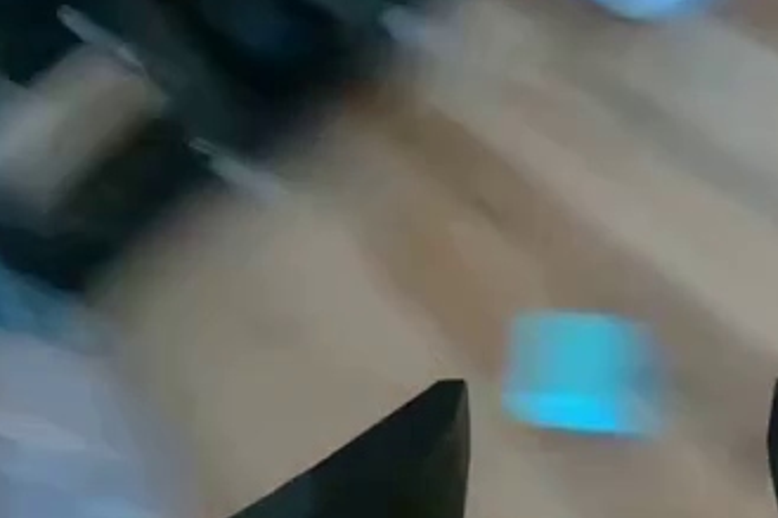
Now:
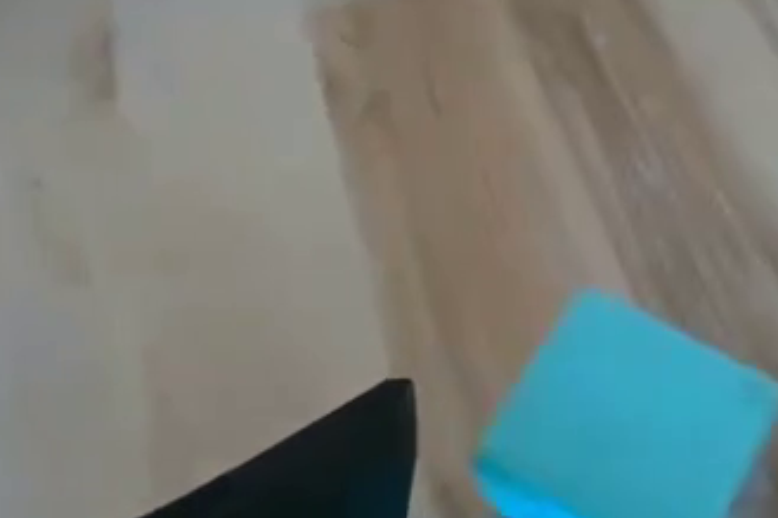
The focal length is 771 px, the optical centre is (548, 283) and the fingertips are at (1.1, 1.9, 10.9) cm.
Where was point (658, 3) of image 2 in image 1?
[523, 161]
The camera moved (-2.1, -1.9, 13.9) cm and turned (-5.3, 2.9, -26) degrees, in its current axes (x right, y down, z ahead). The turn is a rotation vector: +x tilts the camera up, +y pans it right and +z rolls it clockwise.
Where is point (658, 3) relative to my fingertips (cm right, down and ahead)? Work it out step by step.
Same point in image 1: (523, 161)
Lens distortion: small
Corrected for the turn = (523, 161) rotated by (5.3, -2.9, 26) degrees = (558, 81)
Disparity in x = 558 − 658 = -100 px
Pixels from centre = 558 − 548 = 10 px
Depth = (focal length × move right − pixels from centre × move ahead) ÷ disparity = (771 × (-2.1) − 10 × 13.9) ÷ (-100) = (-1619.1 − 139) ÷ (-100) = -1758.1 ÷ (-100) = 17.6 cm
Right of the camera = (x − centre x) × depth ÷ focal length = (658 − 548) × 17.6 ÷ 771 = 2.5 cm
Down from the camera = (y − centre y) × depth ÷ focal length = (3 − 283) × 17.6 ÷ 771 = -6.4 cm
From the fingertips = (right, down, depth) − fingertips = (2.5, -6.4, 17.6) − (1.1, 1.9, 10.9) = (1.4, -8.3, 6.7) cm
Between the fingers? no
